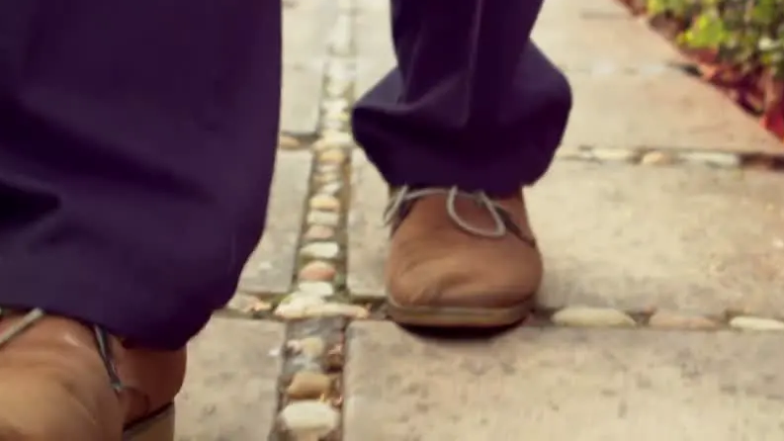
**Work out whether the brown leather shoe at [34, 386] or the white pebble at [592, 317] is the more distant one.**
The white pebble.

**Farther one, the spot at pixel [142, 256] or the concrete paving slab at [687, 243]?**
The concrete paving slab at [687, 243].

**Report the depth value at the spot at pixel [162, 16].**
107cm.

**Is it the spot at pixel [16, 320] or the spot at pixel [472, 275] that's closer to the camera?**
The spot at pixel [16, 320].

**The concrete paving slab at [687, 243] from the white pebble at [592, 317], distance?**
17cm.

